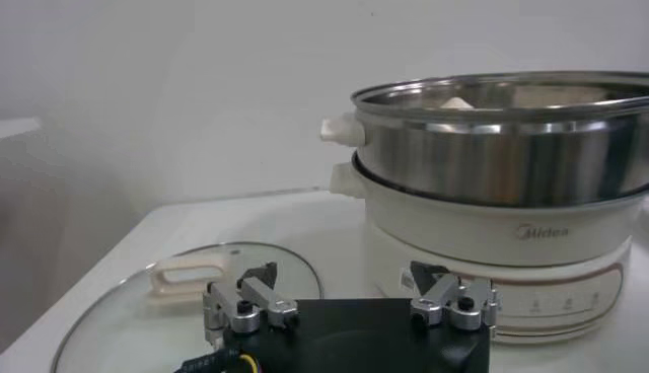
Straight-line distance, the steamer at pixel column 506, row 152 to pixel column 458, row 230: 75 mm.
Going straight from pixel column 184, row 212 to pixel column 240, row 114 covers 223 mm.
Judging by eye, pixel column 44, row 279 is 757 mm from the camera.
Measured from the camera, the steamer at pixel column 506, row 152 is 233 mm away.
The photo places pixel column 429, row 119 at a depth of 251 mm.
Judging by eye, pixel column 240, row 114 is 635 mm from the camera.
